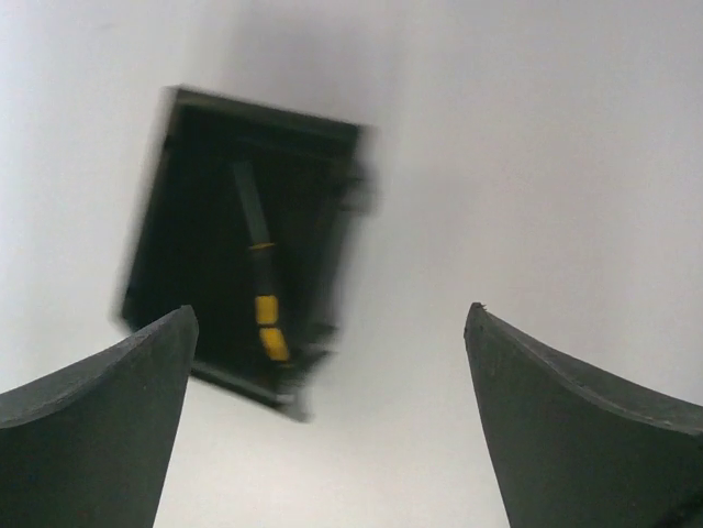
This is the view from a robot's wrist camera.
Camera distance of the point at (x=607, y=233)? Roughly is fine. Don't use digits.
twenty-nine centimetres

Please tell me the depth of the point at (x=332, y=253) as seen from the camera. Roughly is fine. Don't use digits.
twenty-five centimetres

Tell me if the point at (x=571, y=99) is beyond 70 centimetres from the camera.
nope

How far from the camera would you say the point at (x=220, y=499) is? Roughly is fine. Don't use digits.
thirty-four centimetres

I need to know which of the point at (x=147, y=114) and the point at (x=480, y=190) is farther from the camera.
the point at (x=147, y=114)

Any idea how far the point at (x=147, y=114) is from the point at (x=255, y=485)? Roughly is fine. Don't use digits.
twenty-eight centimetres

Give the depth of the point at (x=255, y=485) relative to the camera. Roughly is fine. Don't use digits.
thirty-four centimetres

